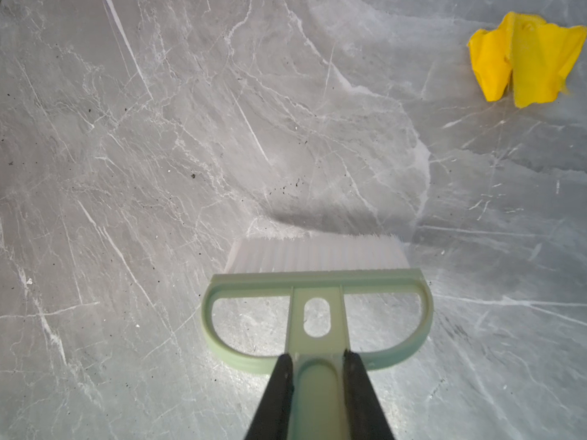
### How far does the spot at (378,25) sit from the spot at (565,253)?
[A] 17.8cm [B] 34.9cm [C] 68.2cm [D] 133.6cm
[A] 17.8cm

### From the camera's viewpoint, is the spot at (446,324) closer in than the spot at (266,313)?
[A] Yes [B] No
[A] Yes

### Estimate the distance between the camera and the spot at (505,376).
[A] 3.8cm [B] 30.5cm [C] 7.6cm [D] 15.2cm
[D] 15.2cm

